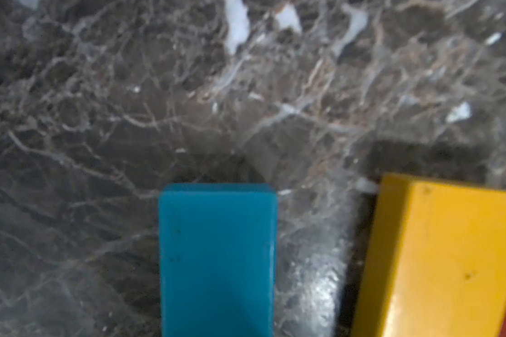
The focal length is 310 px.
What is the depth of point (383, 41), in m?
0.080
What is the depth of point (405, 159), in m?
0.085
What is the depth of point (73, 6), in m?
0.082
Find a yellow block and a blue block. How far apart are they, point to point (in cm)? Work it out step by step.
Yellow block: at (449, 231), depth ≈ 7.3 cm
Blue block: at (219, 220), depth ≈ 7.5 cm
Gap across the image ≈ 5.5 cm
Depth gap = 7.5 - 7.3 = 0.2 cm
Distance = sqrt(gap across the image^2 + depth gap^2) = sqrt(5.5^2 + 0.2^2) = 5.5 cm
